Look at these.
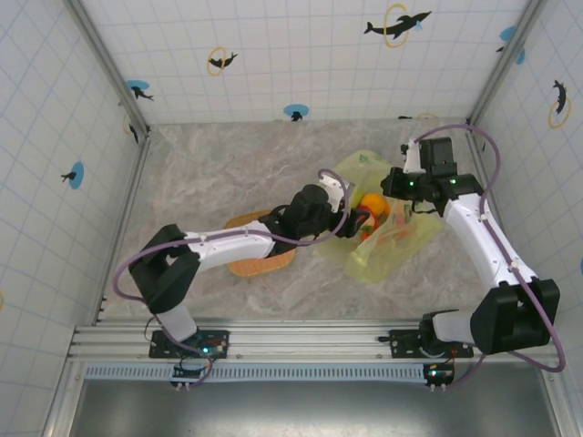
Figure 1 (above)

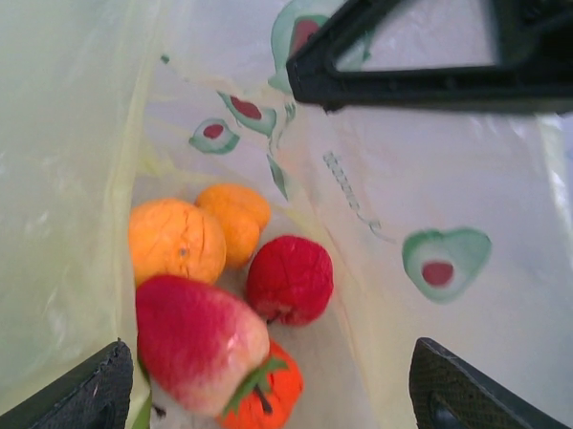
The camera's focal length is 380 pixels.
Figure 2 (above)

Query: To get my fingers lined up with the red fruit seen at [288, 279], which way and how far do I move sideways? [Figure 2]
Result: Right by 1.3 cm
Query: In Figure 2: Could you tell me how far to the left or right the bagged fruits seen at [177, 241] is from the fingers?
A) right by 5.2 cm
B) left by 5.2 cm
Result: B) left by 5.2 cm
